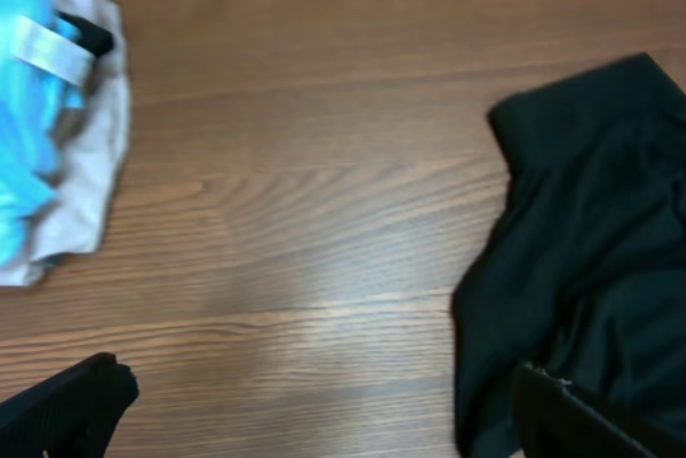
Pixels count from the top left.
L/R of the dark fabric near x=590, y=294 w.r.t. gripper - Right.
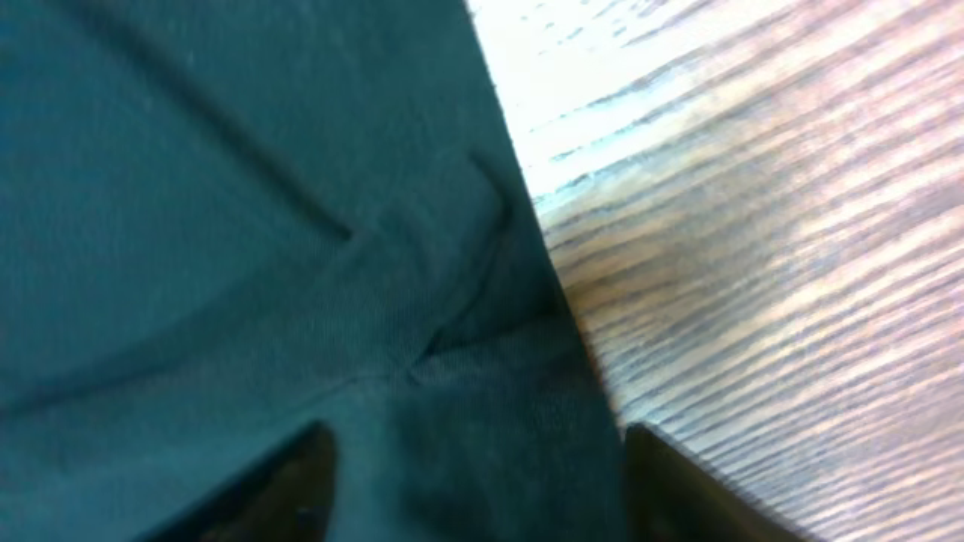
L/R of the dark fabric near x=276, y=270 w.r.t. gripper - Left.
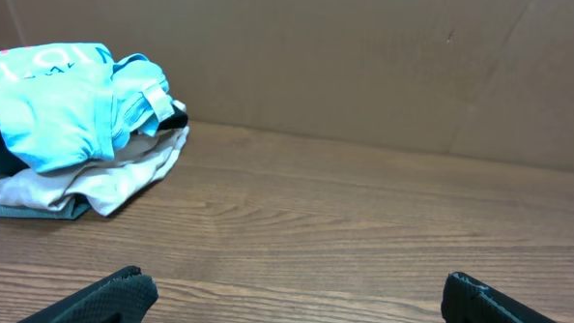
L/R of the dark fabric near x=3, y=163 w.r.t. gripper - Left.
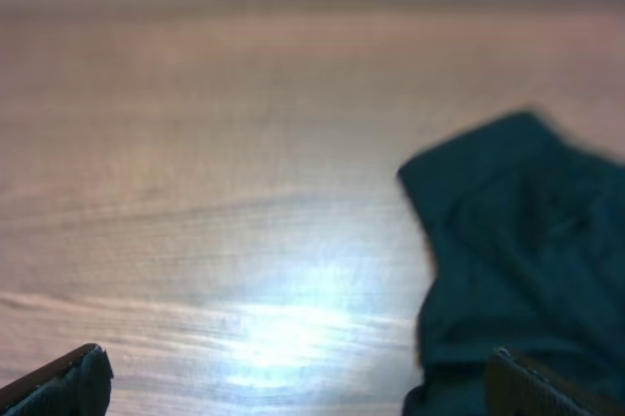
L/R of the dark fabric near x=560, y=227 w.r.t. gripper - Right.
